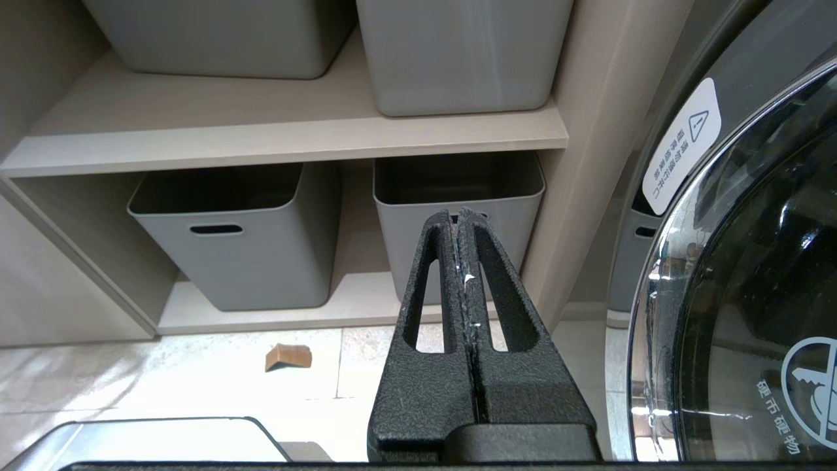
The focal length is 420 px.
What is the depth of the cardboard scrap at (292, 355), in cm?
79.4
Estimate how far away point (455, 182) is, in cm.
91.8
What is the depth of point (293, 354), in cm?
81.7
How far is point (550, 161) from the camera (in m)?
0.586
